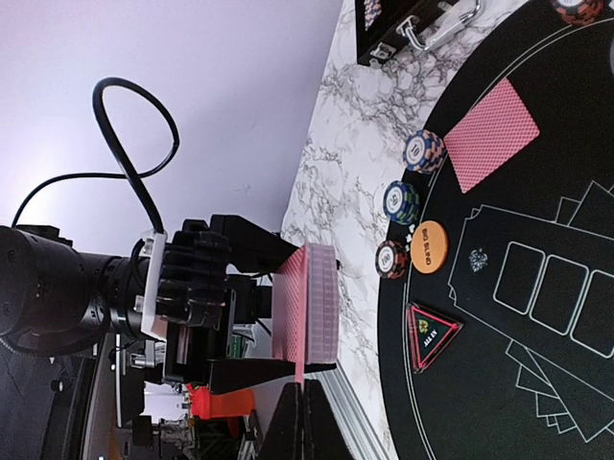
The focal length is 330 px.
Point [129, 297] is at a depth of 7 inches.
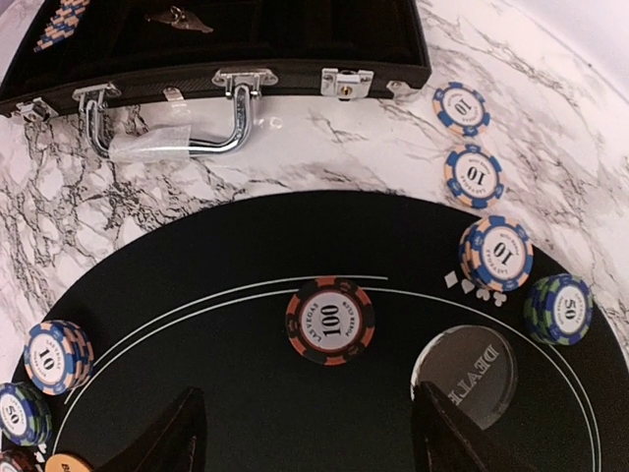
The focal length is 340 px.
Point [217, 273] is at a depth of 7 inches.
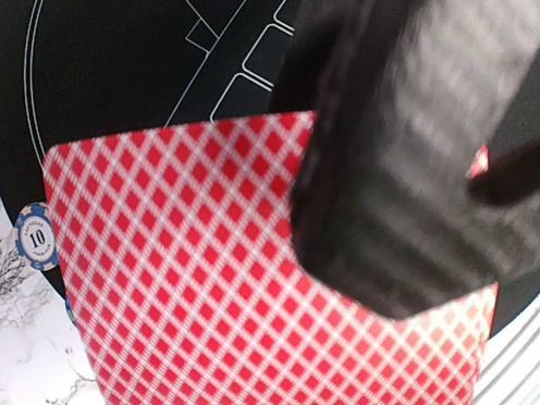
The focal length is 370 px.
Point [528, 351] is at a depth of 9 inches.
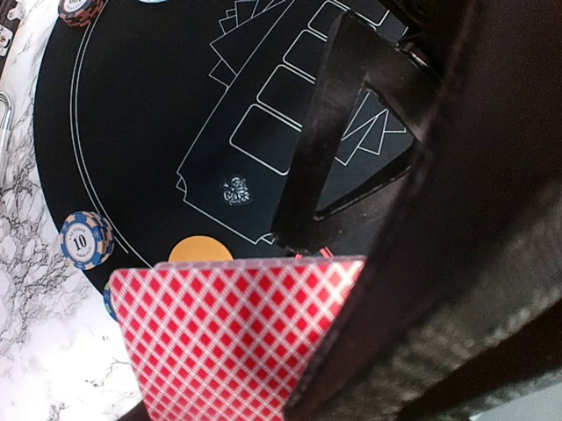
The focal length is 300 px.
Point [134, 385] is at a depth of 8 inches.
